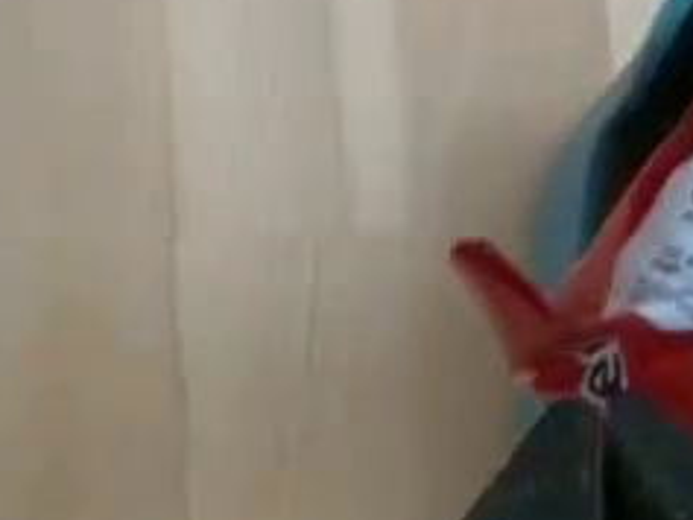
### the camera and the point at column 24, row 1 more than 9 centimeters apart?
Yes.

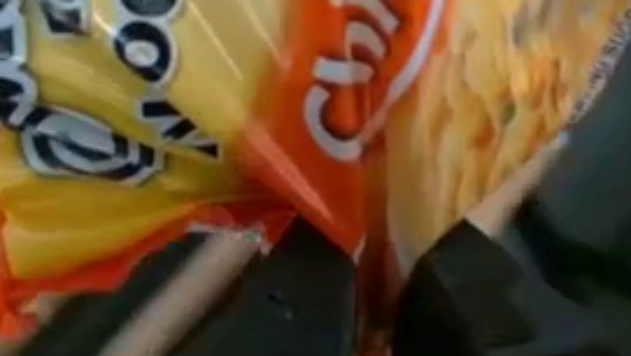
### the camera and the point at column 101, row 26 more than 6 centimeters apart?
Yes.

